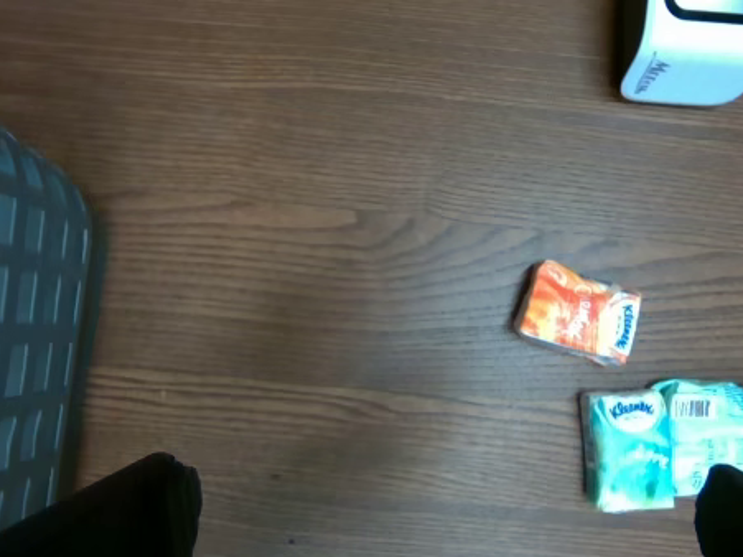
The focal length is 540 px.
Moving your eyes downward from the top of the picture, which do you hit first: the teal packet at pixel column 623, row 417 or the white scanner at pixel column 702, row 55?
the white scanner
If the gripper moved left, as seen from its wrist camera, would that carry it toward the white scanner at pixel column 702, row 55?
no
